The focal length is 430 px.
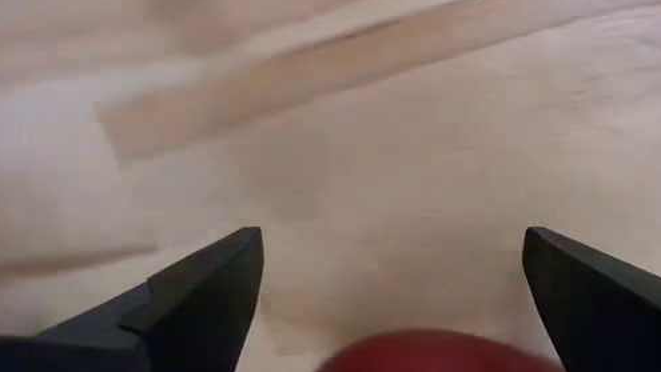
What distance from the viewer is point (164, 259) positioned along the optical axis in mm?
143

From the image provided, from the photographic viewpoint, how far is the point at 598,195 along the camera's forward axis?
0.114m

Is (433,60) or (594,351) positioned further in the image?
(433,60)

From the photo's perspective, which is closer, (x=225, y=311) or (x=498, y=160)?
(x=225, y=311)

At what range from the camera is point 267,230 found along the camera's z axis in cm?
13.3

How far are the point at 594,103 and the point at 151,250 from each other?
13.6cm

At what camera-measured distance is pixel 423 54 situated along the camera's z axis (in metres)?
0.108

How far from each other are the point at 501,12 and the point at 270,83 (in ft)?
0.201

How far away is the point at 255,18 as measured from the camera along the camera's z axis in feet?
0.363

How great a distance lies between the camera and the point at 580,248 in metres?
0.088

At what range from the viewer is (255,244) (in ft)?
0.336

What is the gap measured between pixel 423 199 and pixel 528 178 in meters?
0.029

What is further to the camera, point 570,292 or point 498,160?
point 498,160

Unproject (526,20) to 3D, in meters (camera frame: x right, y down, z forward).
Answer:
(0.048, -0.040, 0.101)

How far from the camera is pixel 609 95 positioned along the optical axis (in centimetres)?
10.4

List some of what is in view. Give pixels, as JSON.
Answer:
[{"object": "red fruit", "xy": [444, 371]}]

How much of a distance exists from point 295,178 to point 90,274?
80 millimetres

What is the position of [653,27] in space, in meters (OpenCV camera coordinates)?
(0.078, -0.038, 0.097)
